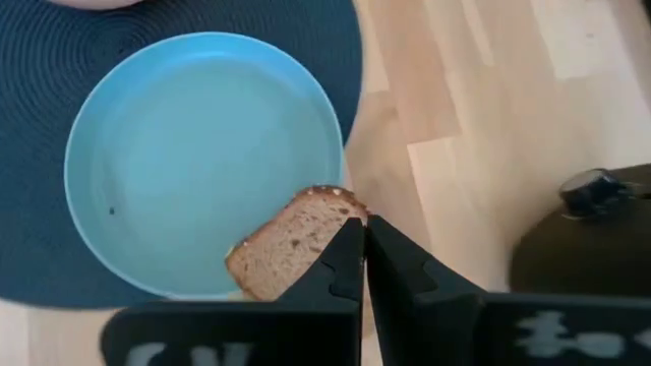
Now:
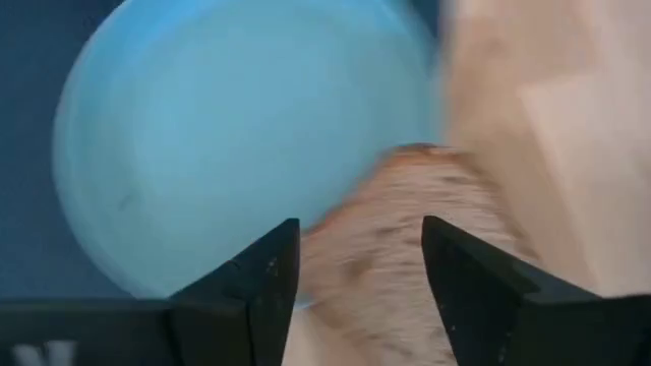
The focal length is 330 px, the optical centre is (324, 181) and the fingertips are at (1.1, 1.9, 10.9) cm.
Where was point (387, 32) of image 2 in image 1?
[312, 97]
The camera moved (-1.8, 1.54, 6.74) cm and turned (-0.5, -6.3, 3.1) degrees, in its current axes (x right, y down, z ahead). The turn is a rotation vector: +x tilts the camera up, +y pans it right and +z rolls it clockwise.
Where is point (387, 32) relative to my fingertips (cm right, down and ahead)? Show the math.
In image 1: (312, 97)
Lens distortion: small
Without the rotation = (312, 97) rotated by (0.5, 6.3, -3.1) degrees = (344, 94)
Parallax in y = 94 - 32 = 62 px
Pixels from centre = 94 - 181 = -87 px
Depth = (focal length * move down - pixels from centre * move ahead) / parallax = (330 * 1.54 - (-87) * 6.74) / 62 = (508.2 - (-586.38)) / 62 = 1094.58 / 62 = 17.7 cm
Right of the camera = (x - centre x) * depth / focal length = (387 - 324) * 17.7 / 330 = 3.4 cm
Down from the camera = (y - centre y) * depth / focal length = (32 - 181) * 17.7 / 330 = -8.0 cm
From the fingertips = (right, down, depth) - fingertips = (3.4, -8.0, 17.7) - (1.1, 1.9, 10.9) = (2.3, -9.9, 6.8) cm
If I closed now, would that point be between the fingertips? no
